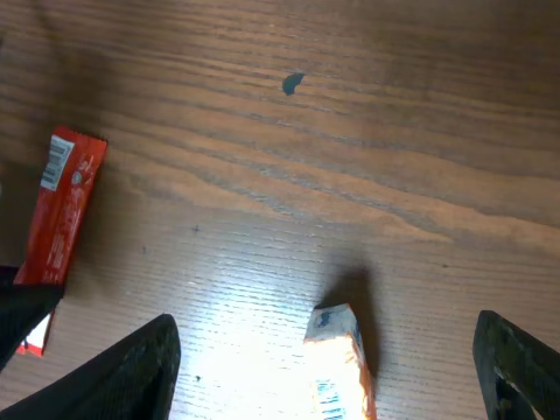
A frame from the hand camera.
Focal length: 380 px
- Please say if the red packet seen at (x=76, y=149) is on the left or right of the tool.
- Left.
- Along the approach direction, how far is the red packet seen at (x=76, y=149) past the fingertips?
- About 16.8 cm.
